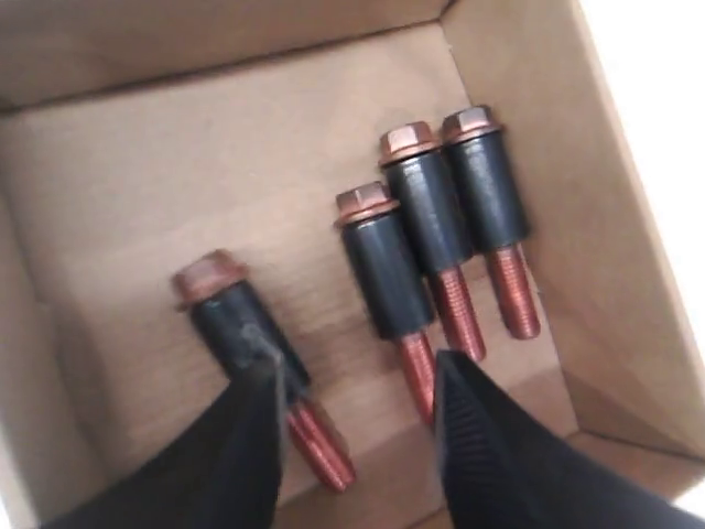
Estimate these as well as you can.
depth reading for the bolts at <410, 139> - 160 millimetres
viewer distance to the cardboard box at <133, 165> - 153 millimetres
the sleeves at <430, 211> camera depth - 158 millimetres
